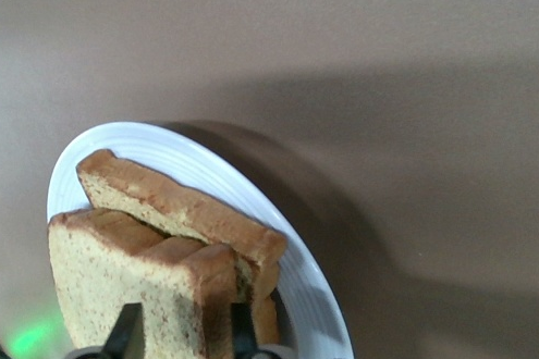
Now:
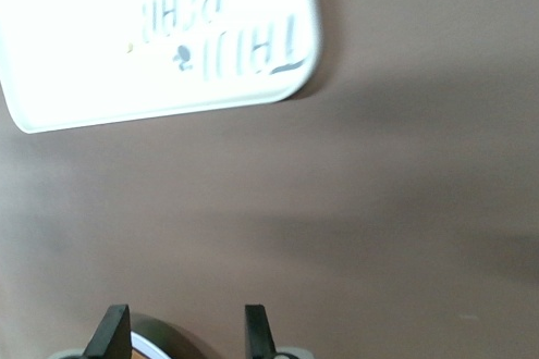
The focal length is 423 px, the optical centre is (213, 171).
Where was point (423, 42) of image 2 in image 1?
out of view
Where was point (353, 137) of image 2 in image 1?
out of view
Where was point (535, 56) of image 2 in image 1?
out of view
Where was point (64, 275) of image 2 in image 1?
[13, 101]
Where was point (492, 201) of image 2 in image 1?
out of view
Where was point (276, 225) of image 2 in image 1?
out of view
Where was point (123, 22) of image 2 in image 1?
out of view
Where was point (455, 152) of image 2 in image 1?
out of view
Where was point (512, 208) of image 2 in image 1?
out of view
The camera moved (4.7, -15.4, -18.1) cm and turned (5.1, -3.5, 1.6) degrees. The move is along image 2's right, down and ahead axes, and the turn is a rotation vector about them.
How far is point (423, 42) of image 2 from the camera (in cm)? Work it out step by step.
In image 1: out of view, so can't triangulate
Depth by eye ≈ 20.0 cm
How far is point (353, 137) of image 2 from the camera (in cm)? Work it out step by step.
In image 1: out of view, so can't triangulate
Depth by eye ≈ 23.5 cm
